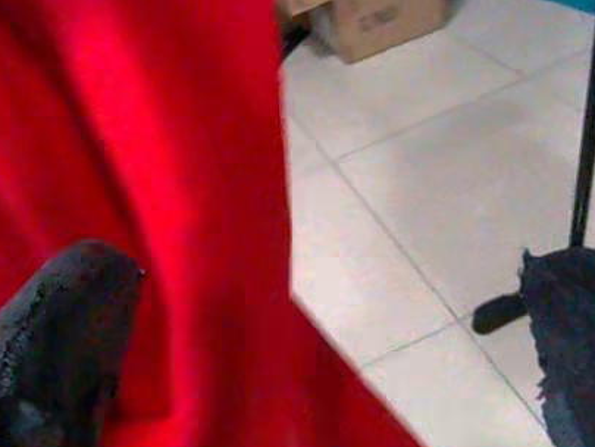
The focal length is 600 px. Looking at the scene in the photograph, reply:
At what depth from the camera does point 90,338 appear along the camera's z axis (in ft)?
0.26

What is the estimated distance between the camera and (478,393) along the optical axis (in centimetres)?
88.1

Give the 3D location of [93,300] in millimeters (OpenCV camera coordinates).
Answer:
(-28, 11, 81)

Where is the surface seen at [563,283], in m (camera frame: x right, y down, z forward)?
(0.039, 0.009, 0.086)

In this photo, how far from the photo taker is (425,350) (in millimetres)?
932

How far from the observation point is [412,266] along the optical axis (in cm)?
101.6

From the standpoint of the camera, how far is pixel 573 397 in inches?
3.27

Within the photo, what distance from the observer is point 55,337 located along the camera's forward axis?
71mm

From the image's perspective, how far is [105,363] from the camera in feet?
0.27

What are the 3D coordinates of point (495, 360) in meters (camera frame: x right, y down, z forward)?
(0.305, 0.212, 0.902)

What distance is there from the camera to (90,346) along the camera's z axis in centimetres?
7.8

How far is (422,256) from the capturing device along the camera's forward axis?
102.3 centimetres
